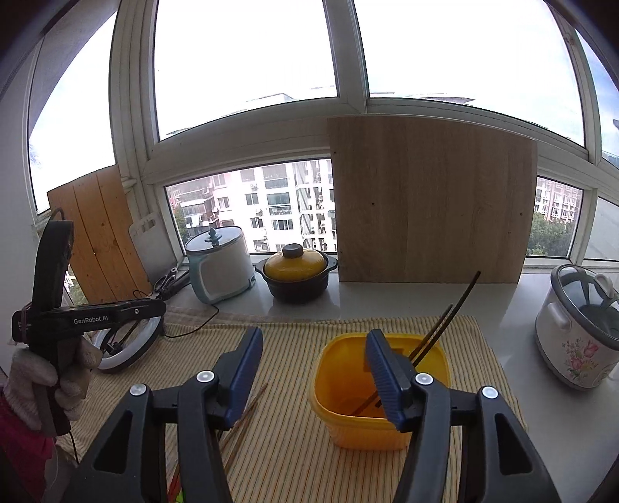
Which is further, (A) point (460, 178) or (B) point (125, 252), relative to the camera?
(B) point (125, 252)

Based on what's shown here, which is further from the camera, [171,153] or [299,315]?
[171,153]

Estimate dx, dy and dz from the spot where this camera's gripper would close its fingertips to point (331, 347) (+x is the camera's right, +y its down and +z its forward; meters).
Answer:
(0.023, 0.052, 0.127)

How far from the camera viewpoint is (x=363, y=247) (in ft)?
1.879

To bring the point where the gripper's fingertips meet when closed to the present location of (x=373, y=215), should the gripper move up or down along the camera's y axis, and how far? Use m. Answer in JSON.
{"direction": "up", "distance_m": 0.159}

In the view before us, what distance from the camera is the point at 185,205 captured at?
2.358ft

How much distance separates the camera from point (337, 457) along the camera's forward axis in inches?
9.47

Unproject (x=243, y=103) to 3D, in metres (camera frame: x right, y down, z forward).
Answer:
(-0.174, -0.428, 0.497)

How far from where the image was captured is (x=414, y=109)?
43.6cm

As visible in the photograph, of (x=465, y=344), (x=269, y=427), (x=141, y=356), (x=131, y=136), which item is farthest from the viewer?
(x=131, y=136)

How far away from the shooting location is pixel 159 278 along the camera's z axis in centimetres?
69.5

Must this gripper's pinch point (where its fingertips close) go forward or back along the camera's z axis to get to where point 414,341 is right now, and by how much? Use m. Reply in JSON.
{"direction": "forward", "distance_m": 0.119}

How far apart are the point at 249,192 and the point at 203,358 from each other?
47.7 centimetres

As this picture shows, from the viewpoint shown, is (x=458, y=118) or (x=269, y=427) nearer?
(x=269, y=427)

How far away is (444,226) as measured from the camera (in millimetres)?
501

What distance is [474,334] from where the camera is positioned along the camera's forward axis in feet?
1.238

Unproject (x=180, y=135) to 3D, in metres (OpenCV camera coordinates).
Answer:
(-0.378, -0.385, 0.537)

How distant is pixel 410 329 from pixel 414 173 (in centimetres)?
33.3

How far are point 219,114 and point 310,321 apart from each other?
23.08 inches

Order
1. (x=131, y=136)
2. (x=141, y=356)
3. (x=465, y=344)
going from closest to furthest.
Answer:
(x=465, y=344)
(x=141, y=356)
(x=131, y=136)

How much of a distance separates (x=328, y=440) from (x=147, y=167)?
33.52 inches

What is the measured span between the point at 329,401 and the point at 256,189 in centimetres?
58.8

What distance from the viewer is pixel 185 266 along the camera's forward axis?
2.480ft

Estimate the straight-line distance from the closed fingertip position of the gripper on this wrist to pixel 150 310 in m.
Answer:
0.165

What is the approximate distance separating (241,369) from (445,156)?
555 millimetres

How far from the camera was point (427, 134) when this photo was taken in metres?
0.416

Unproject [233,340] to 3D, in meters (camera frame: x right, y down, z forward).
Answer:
(-0.157, 0.148, 0.453)
